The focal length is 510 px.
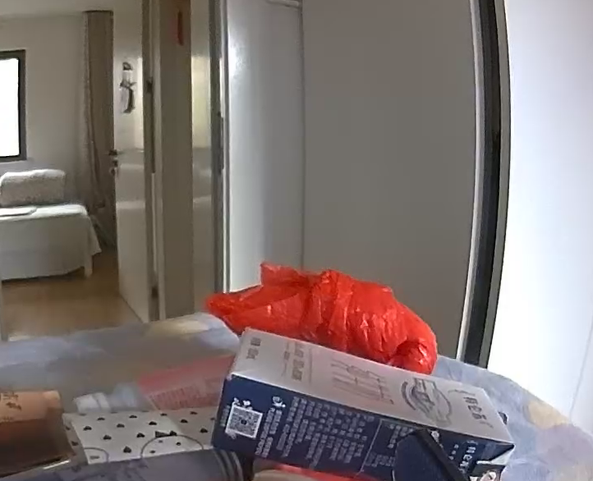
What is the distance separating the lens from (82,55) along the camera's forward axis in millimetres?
4617

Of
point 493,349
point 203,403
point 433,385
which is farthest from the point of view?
point 493,349

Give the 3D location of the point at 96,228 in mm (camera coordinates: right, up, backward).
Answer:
(-1671, 122, -4024)

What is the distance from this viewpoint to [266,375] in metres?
0.20

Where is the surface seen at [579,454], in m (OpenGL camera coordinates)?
(0.203, -0.135, -0.286)

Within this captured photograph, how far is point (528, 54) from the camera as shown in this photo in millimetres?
650

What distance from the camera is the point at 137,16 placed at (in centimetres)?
241.2

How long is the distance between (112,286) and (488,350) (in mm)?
3121

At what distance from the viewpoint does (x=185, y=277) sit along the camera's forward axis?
7.475 ft

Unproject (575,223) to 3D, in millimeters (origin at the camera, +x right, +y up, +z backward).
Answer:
(478, 41, -767)

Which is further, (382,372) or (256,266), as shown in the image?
(256,266)

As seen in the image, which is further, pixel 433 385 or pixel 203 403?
pixel 203 403

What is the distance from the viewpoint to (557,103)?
2.296 ft

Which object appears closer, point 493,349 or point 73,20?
point 493,349

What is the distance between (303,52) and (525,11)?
606 mm

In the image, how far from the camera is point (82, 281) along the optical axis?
3487 mm

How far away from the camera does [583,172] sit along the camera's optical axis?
0.76 meters

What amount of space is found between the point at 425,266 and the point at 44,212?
3417mm

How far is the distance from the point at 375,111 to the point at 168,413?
78.9 centimetres

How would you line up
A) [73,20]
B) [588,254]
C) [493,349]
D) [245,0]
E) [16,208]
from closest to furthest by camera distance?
1. [493,349]
2. [588,254]
3. [245,0]
4. [16,208]
5. [73,20]

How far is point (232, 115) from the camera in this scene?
1092 mm

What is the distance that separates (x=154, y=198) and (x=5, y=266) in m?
1.77

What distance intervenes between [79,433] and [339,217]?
2.930ft
